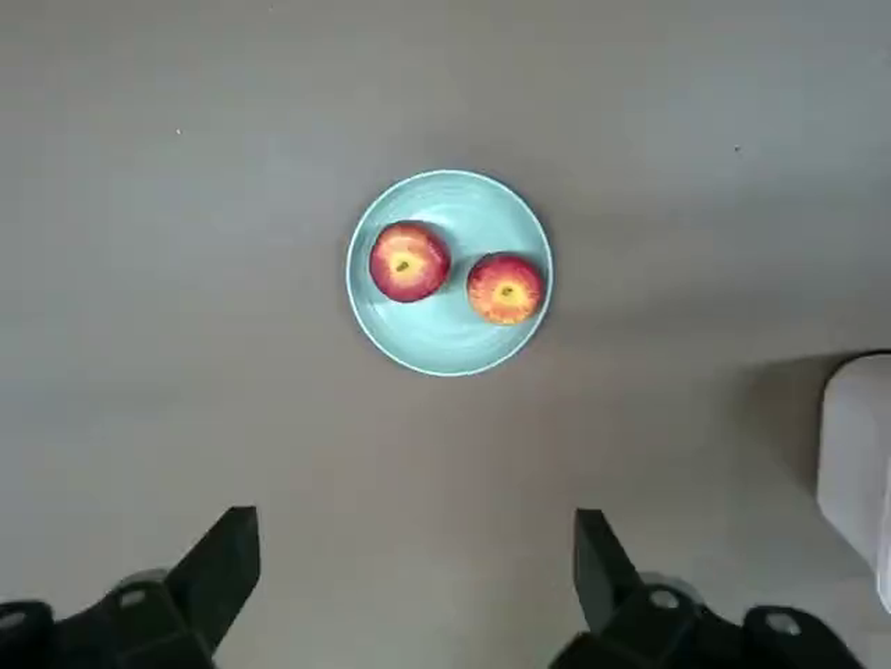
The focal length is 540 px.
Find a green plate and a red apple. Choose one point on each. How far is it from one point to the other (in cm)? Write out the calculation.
Green plate: at (435, 335), depth: about 55.5 cm
Red apple: at (409, 261), depth: about 47.7 cm
Gap across the image: about 6.7 cm
Depth gap = 55.5 - 47.7 = 7.8 cm
Straight-line distance = sqrt(gap across the image^2 + depth gap^2) = sqrt(6.7^2 + 7.8^2) = 10.3 cm
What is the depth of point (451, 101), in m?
0.509
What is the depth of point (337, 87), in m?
0.510
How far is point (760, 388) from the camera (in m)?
0.563
